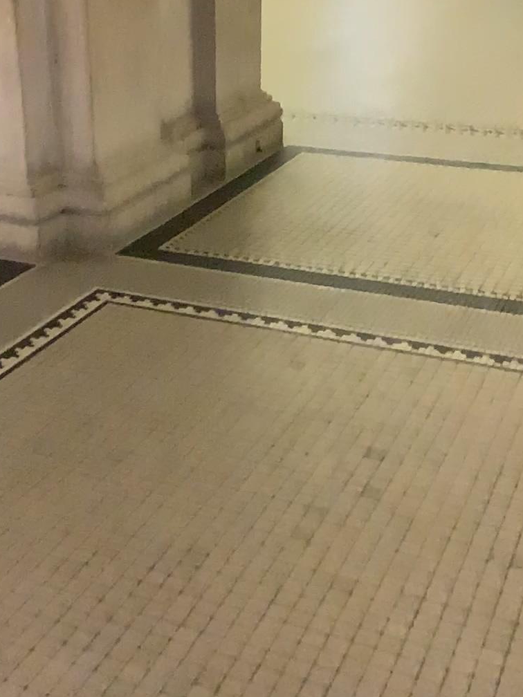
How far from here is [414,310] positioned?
3532 mm

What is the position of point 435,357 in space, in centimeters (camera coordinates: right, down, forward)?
(50, 2, 322)

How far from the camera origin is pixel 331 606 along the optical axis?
218cm

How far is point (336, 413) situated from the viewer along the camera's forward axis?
2.91 metres

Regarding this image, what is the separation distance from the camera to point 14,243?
3.93m

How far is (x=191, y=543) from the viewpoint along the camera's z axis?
2.37 m

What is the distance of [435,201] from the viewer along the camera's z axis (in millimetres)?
4566

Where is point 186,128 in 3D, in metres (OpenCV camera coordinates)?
(-0.33, -0.95, 4.73)

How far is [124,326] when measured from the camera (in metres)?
3.41

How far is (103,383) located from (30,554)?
0.81 m

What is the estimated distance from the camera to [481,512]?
8.18 ft

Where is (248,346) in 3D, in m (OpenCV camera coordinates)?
(-0.04, -0.01, 3.28)

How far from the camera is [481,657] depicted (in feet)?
6.75
